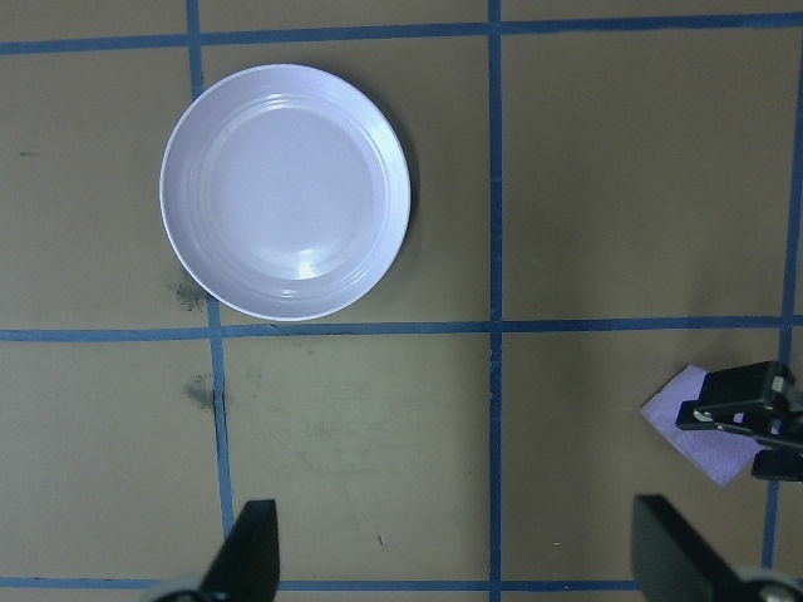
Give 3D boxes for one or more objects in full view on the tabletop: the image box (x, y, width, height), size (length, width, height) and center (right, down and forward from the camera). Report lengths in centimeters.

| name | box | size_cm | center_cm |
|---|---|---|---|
| white plate | [159, 65, 251, 256] | [19.4, 19.3, 2.4] | [-9.3, -8.5, 47.1] |

